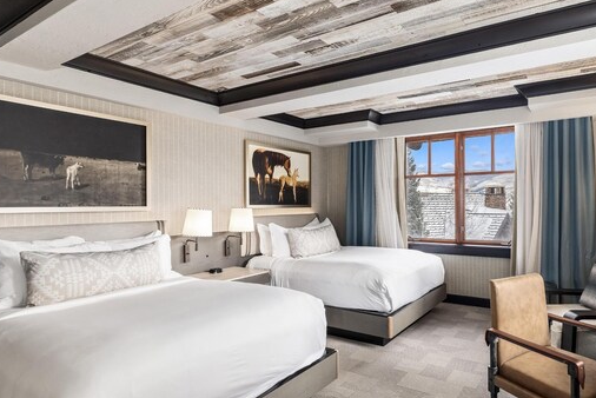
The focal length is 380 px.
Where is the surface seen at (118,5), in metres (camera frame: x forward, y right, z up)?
(2.14, -0.94, 1.02)

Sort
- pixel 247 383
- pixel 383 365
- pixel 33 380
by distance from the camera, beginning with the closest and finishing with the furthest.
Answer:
pixel 33 380
pixel 247 383
pixel 383 365

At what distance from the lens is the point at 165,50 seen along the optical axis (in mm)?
3191

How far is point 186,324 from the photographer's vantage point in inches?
79.3

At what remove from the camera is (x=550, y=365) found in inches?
81.9

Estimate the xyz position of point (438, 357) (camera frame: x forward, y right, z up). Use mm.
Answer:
(3366, 1293, -1454)

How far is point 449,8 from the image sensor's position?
8.09 feet

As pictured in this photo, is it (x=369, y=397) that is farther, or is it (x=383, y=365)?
(x=383, y=365)

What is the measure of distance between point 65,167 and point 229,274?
68.6 inches

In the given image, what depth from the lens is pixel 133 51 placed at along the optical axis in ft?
10.6

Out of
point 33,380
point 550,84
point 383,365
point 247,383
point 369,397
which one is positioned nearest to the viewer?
point 33,380

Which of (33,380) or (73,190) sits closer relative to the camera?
(33,380)

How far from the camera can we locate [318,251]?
16.1 ft

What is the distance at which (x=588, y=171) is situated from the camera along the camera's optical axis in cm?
419

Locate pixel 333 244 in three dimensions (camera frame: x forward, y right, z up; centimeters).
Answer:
(527, 51, -64)

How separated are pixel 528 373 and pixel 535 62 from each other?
7.12 ft

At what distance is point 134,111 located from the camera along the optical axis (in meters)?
3.78

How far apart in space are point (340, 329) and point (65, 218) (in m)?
2.72

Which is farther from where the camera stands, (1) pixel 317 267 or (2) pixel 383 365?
(1) pixel 317 267

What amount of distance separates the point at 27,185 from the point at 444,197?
4.82m

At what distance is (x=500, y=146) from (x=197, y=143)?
12.8ft

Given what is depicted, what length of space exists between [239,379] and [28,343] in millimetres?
988

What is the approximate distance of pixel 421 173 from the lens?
566 centimetres
